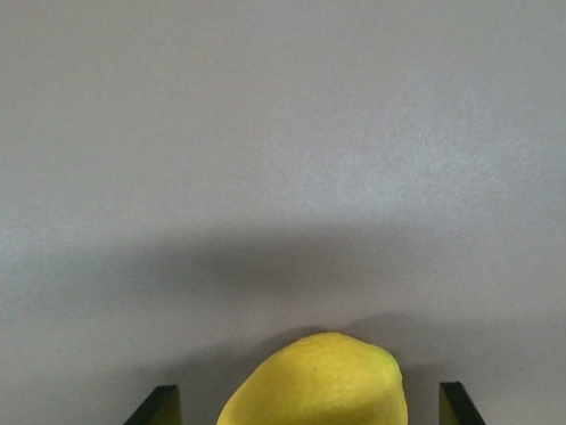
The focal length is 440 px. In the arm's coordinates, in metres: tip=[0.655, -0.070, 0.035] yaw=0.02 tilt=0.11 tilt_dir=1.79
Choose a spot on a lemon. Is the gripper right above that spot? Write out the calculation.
Lemon: at (310, 422)
Where the gripper would land: (310, 390)
Offset right in the image ~ 0.000 m
Offset up in the image ~ -0.008 m
Image right, in the arm's axes = (cos(yaw), sin(yaw)) = (cos(0.02), sin(0.02)) = (1.000, 0.020)
Image up, in the arm's axes = (-sin(yaw), cos(yaw)) = (-0.020, 1.000)
Move = offset right * image right + offset up * image up = 0.000 * (1.000, 0.020) + (-0.008) * (-0.020, 1.000) = (0.000, -0.008) m
New position = tip + move = (0.655, -0.070) + (0.000, -0.008) = (0.655, -0.078) m
Length of the move = sqrt(0.000**2 + (-0.008)**2) = 0.008 m
Lined up (within 0.02 m)? 0.008 < 0.02, so yes
